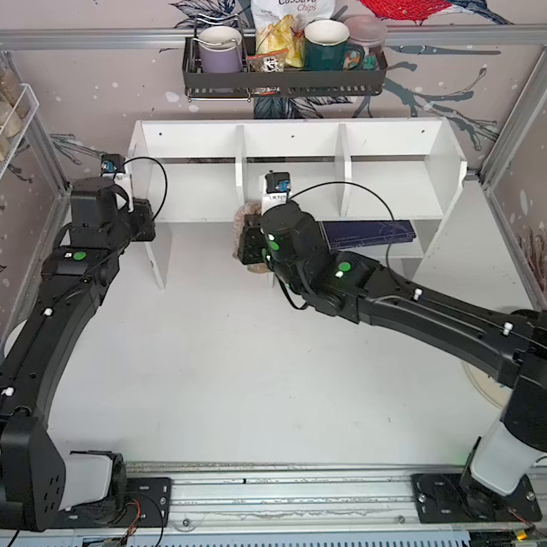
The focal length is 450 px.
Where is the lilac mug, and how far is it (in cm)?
(221, 45), 80.8 cm
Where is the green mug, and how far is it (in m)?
(326, 45), 0.811 m
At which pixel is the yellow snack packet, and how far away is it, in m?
(280, 43), 0.862 m
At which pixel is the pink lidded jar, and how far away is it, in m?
(368, 31), 0.860 m
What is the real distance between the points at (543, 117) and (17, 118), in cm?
115.5
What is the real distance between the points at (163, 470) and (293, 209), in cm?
54.8
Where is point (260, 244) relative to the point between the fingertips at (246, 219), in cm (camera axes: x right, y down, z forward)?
2.3, 3.8, -10.3
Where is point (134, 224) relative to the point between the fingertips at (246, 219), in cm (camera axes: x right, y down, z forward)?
-17.9, 0.7, -6.8
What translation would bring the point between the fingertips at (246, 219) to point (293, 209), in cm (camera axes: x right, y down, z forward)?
6.5, -1.3, -19.7
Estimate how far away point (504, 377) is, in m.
0.462
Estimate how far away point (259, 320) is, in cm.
97.3
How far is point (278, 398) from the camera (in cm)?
85.9
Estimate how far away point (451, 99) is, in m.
1.124
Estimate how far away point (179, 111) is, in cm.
113.1
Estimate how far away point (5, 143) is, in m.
0.829
